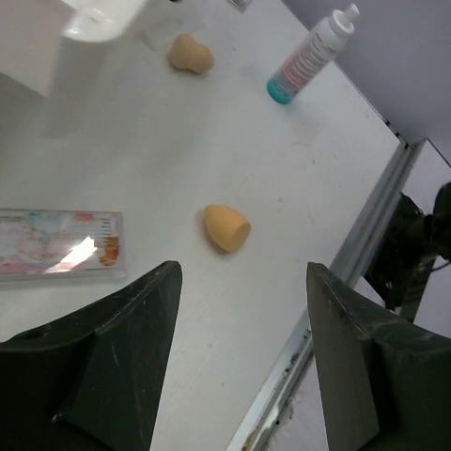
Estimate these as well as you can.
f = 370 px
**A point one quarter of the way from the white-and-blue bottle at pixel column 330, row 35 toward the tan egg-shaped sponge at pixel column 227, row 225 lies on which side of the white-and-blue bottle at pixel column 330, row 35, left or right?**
left

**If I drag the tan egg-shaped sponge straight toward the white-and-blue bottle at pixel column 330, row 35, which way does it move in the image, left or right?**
right

